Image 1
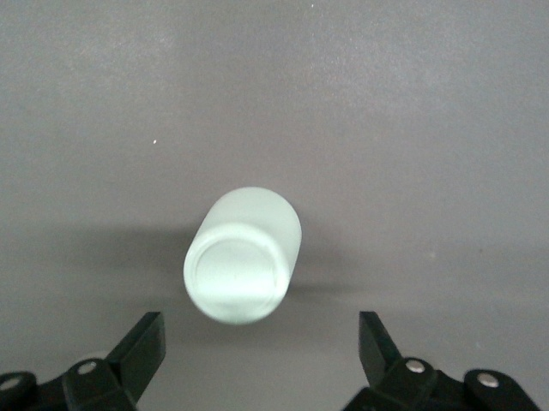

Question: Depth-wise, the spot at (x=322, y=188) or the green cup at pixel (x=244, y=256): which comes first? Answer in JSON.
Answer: {"answer": "green cup at pixel (x=244, y=256)"}

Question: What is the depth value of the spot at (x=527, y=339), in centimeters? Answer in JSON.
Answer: {"answer_cm": 26.7}

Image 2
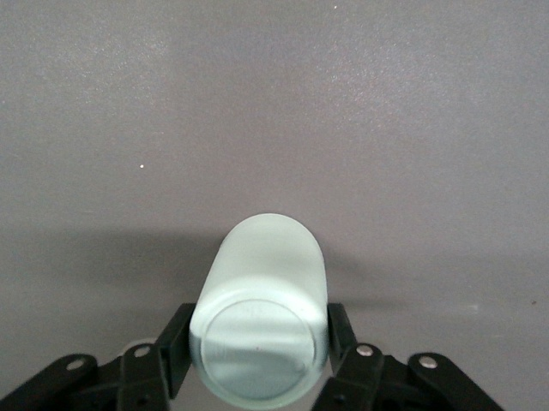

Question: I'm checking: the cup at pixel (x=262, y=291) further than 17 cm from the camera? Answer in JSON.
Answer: {"answer": false}

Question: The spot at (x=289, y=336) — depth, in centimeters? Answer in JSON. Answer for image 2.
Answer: {"answer_cm": 12.5}

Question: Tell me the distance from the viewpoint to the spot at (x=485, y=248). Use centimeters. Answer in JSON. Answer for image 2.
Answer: {"answer_cm": 20.7}

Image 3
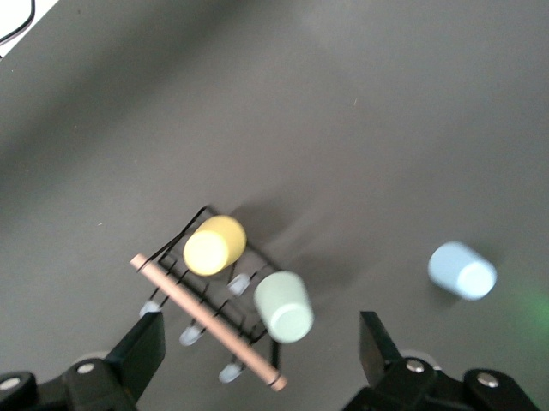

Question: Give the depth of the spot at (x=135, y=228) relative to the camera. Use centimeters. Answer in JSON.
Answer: {"answer_cm": 57.5}

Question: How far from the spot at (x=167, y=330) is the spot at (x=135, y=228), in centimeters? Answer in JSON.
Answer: {"answer_cm": 19.6}

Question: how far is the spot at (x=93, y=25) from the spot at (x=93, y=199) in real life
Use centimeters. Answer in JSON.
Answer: {"answer_cm": 28.3}

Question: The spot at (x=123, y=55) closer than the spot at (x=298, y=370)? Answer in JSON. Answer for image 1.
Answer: {"answer": true}

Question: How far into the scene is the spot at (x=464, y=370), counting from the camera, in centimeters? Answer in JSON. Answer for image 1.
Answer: {"answer_cm": 27.2}

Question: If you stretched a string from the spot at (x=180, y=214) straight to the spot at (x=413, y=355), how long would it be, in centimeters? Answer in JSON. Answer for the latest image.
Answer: {"answer_cm": 49.5}

